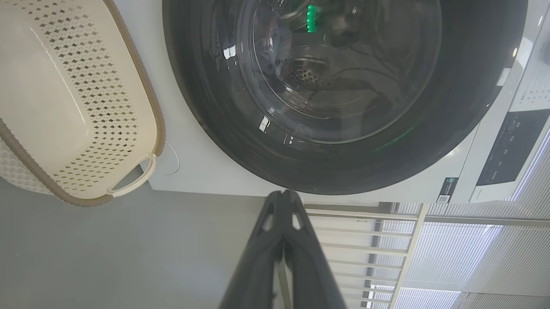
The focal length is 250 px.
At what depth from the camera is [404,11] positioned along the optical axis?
30.9 centimetres

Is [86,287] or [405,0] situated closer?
[405,0]

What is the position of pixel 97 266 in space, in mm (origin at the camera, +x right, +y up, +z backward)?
(-335, -214, -469)

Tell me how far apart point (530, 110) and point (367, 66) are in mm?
261

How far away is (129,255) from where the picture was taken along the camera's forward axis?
0.546 meters

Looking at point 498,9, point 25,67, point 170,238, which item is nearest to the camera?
point 498,9

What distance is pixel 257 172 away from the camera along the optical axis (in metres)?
0.431

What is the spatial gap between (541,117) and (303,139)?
1.232 feet

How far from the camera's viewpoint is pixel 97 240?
1.543 feet

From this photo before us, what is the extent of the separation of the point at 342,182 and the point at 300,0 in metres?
0.290

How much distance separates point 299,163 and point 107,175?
0.308 meters

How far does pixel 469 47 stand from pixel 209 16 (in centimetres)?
34.0

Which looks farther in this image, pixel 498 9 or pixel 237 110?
pixel 237 110

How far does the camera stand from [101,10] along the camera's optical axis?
35.0 centimetres

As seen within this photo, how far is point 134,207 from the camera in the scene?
0.559 meters

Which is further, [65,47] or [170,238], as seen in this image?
[170,238]

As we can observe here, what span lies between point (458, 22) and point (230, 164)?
0.428 m

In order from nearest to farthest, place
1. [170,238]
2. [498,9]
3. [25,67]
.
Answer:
1. [498,9]
2. [25,67]
3. [170,238]

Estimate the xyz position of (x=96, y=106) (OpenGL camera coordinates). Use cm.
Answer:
(-32.0, 8.7, -44.7)

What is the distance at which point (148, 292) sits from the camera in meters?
0.601

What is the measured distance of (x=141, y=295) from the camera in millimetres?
579

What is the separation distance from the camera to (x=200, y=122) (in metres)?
0.404

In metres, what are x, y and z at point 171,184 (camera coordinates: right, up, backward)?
(-0.232, -0.069, -0.566)
